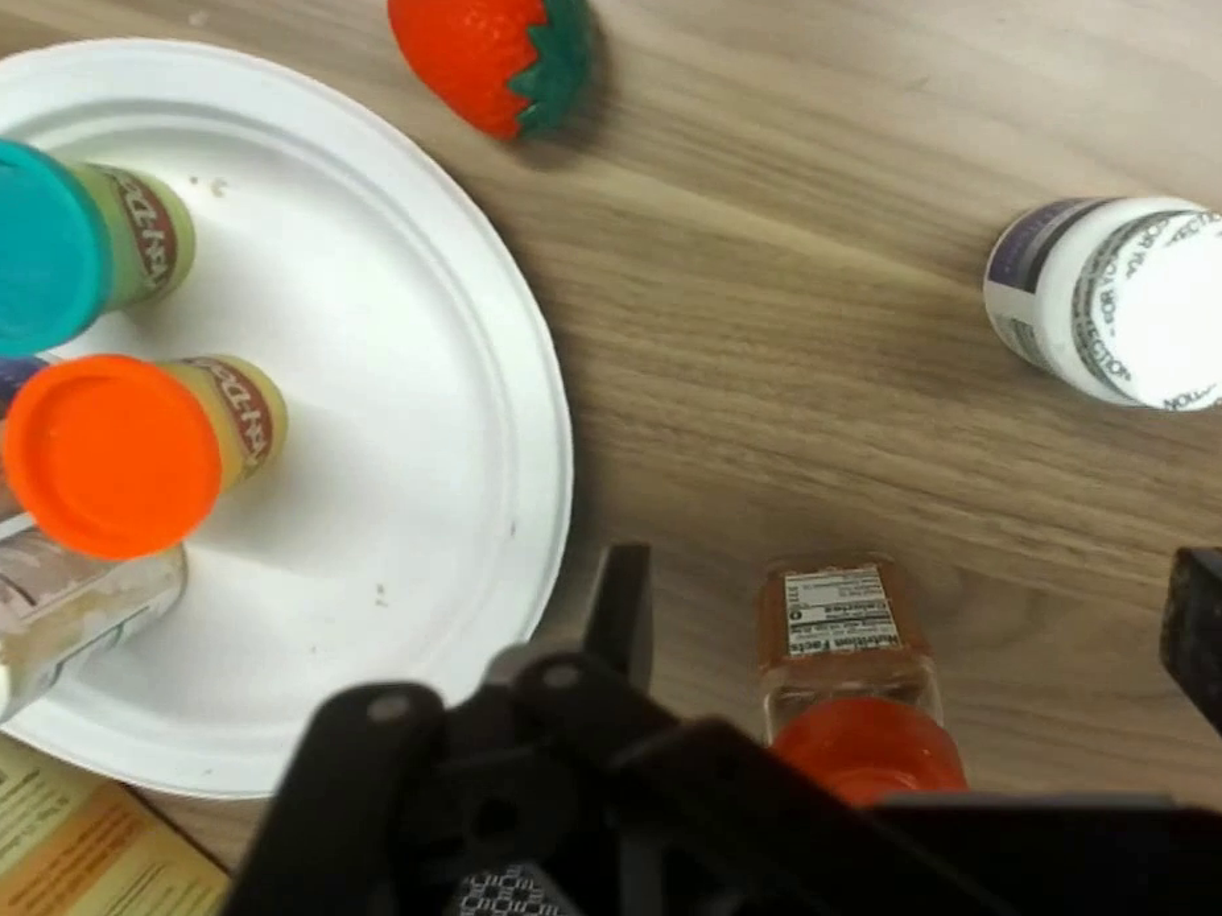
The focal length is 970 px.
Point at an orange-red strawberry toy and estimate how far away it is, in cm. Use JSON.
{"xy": [488, 20], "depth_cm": 22.4}
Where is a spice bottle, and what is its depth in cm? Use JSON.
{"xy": [851, 702], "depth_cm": 20.7}
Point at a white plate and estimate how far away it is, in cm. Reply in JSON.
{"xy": [376, 557], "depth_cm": 29.9}
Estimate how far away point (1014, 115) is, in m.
0.264
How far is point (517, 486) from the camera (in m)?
0.273
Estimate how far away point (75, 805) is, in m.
0.304
